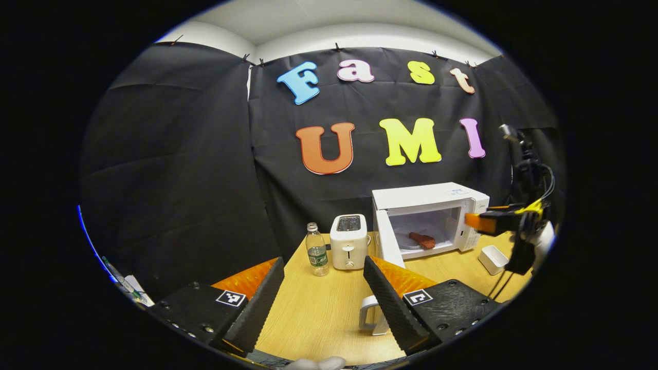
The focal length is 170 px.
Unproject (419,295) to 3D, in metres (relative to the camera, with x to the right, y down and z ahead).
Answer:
(0.052, 0.069, 0.062)

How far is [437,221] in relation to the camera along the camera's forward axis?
545mm

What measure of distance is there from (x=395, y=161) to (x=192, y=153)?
95.0 centimetres

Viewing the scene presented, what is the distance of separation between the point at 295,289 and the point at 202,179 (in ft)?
1.930

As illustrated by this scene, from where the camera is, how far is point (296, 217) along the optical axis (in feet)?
2.868

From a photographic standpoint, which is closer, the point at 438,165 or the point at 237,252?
the point at 237,252

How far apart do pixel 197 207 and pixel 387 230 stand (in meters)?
0.684

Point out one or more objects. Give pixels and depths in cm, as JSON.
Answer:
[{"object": "toaster", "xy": [348, 241], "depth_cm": 44.6}, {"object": "bottle", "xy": [317, 251], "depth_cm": 43.6}]

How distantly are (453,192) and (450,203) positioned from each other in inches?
3.55

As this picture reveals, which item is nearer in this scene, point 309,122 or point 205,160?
point 205,160

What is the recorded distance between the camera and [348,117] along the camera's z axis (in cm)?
77.8

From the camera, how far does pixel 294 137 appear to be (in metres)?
0.805

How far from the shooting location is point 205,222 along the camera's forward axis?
1.776 feet

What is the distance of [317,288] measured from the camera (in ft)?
1.304

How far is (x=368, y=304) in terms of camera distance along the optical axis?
16.6cm

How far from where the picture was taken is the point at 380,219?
36.3 cm

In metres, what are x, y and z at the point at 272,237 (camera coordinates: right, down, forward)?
(-0.299, 0.317, 0.834)

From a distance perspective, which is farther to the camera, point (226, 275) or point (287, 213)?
point (287, 213)
